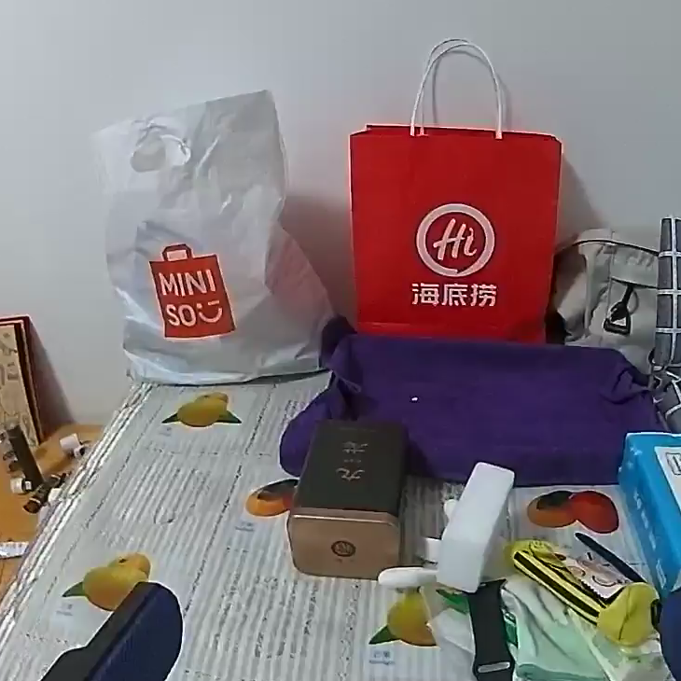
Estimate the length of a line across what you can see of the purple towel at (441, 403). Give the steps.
True size ≈ 34.8 cm
Edges: (316, 397), (658, 414)
Size in pixels = √((658 − 316)² + (414 − 397)²) = 342 px
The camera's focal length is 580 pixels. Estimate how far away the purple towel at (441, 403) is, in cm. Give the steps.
Depth = focal length × true size / size in pixels = 580 × 34.8 / 342 = 59.0 cm
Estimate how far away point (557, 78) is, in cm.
60.3
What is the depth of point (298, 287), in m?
0.602
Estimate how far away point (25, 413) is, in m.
0.780
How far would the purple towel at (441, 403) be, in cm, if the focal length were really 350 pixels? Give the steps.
Depth = focal length × true size / size in pixels = 350 × 34.8 / 342 = 35.6 cm
